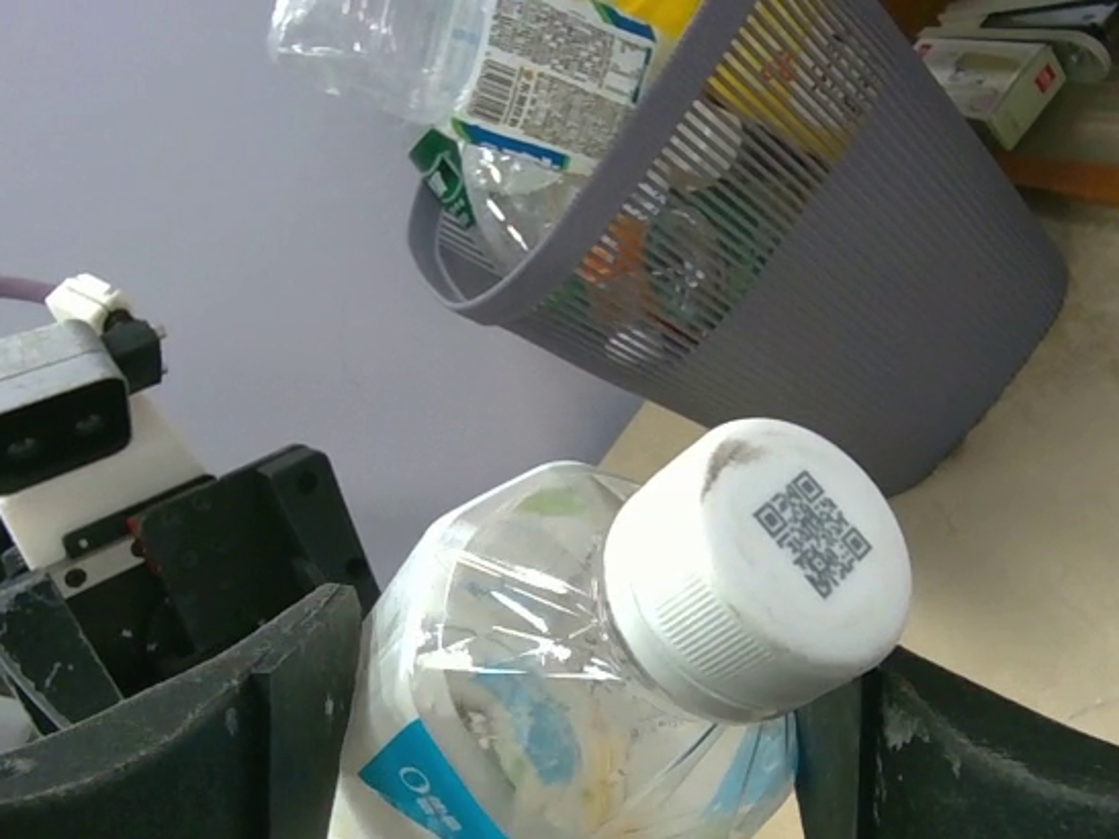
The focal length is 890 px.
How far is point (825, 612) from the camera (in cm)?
9.4
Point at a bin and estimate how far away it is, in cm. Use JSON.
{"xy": [897, 267], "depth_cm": 43.9}
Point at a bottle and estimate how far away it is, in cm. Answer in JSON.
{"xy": [551, 758], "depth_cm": 11.3}
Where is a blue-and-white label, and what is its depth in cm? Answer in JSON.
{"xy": [428, 801], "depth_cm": 11.8}
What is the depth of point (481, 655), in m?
0.12
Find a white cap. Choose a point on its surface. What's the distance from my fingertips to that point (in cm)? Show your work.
Where the fingertips would meet: pixel (565, 597), depth ≈ 15.0 cm
White cap: pixel (755, 563), depth ≈ 9.2 cm
Ahead = object depth - fingertip depth = 9.2 - 15.0 = -5.8 cm
Right of the fingertips ≈ 2.0 cm
Down from the fingertips ≈ -0.9 cm
Total distance = √(ahead² + right² + down²) = √((-5.8)² + 2.0² + (-0.9)²) = 6.2 cm
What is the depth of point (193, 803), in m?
0.08
